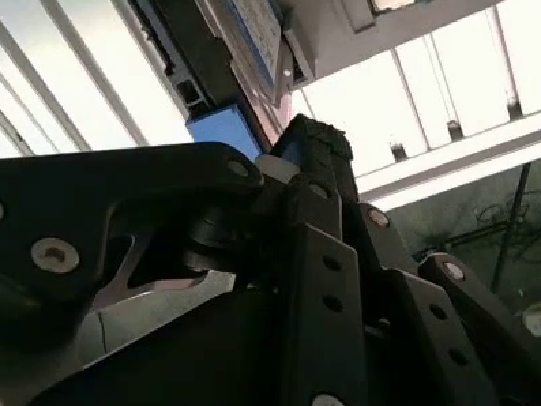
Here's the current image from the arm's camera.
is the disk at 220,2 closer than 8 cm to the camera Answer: Nope.
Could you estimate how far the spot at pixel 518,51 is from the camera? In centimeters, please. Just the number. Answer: 32.9
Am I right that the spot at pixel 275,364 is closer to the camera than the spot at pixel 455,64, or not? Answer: Yep.
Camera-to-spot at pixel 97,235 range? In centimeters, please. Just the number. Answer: 8.0
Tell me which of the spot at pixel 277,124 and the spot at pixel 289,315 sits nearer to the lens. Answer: spot at pixel 289,315
